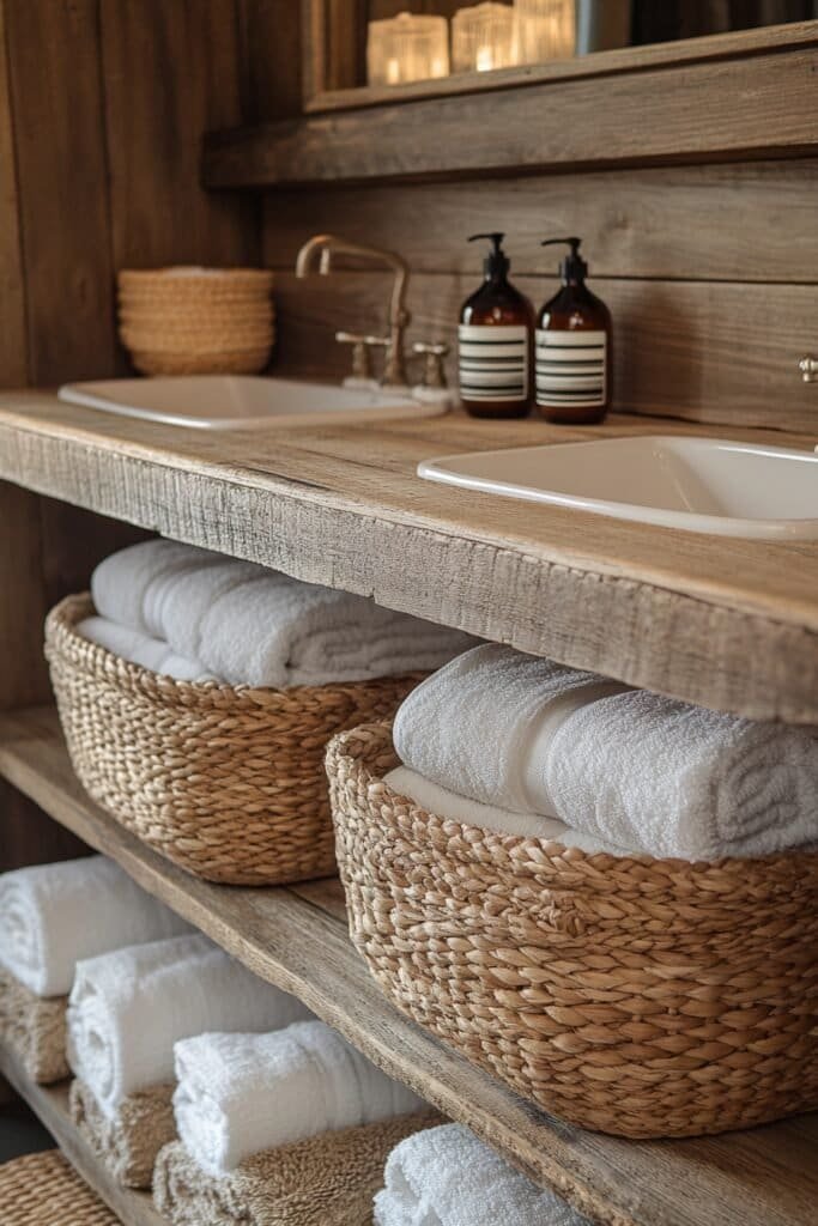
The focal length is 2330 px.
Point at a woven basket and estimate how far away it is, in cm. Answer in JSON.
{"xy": [207, 757], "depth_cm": 227.4}
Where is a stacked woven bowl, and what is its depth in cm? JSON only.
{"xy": [197, 320], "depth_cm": 293.1}
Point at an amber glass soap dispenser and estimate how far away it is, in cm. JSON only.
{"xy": [571, 349], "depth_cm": 237.8}
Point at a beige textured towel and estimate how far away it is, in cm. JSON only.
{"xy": [126, 1130], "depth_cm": 243.9}
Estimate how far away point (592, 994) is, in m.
1.806
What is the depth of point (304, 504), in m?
1.996
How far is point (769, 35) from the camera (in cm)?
213.9
